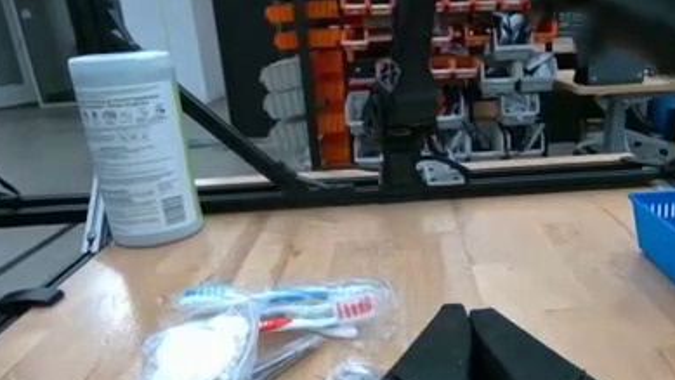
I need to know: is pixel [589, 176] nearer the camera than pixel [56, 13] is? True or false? true
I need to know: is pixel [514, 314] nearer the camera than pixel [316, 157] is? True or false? true
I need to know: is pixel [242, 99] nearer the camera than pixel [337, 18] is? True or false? false
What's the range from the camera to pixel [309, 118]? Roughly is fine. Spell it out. two hundred seventy-one centimetres
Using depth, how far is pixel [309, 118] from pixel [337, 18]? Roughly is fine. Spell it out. forty-nine centimetres
